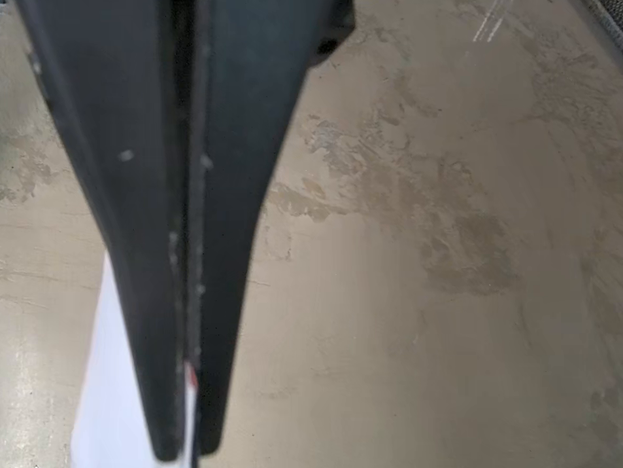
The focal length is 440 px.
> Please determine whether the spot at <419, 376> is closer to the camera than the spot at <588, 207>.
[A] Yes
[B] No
[A]
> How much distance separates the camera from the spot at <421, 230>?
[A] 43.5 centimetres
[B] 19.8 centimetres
[A]
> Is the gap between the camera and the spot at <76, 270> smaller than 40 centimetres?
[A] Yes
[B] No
[A]
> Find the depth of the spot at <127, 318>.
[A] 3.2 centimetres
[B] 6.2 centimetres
[B]
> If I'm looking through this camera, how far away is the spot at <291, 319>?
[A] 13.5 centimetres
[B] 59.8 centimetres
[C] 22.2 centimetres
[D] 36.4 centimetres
[D]
